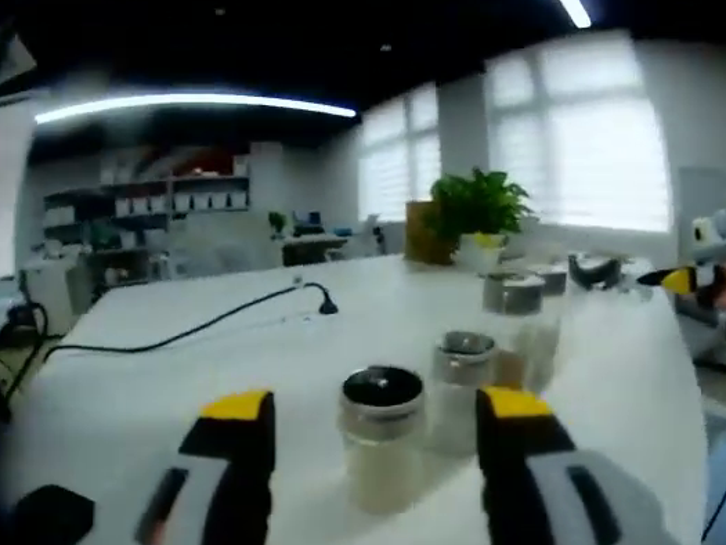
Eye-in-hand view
Quick one: the upright seasoning bottle located at column 380, row 436 or the point at column 336, row 222, which is farther out from the camera?
The point at column 336, row 222.
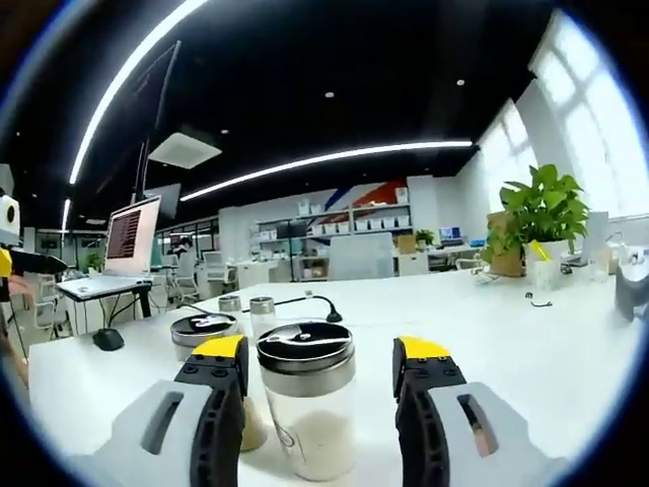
Quick one: the point at column 371, row 187 or the point at column 437, row 317, which is farther out from the camera?
The point at column 371, row 187.
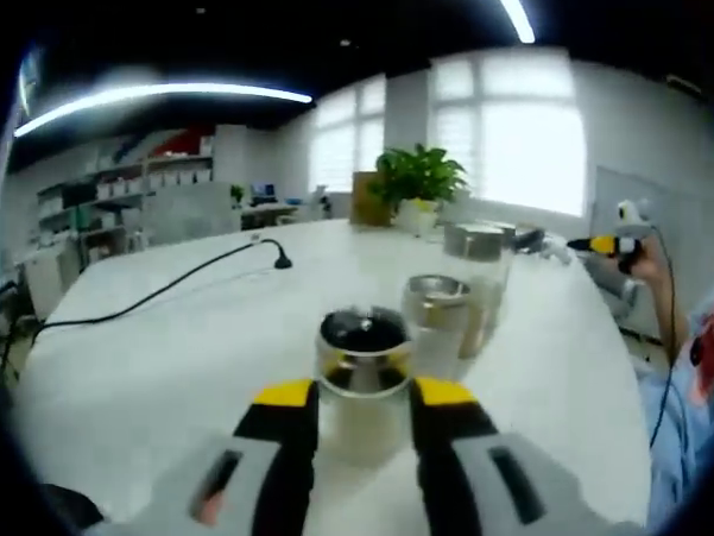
Quick one: the white counter located at column 169, row 358 or the point at column 166, row 153, which is farther out from the camera?
The point at column 166, row 153.
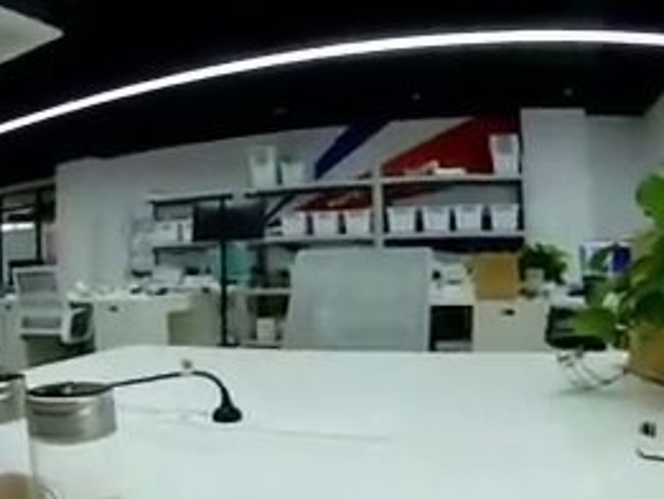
Quick one: the point at column 385, row 169 or the point at column 49, row 31, which is farther out from the camera?
The point at column 385, row 169.
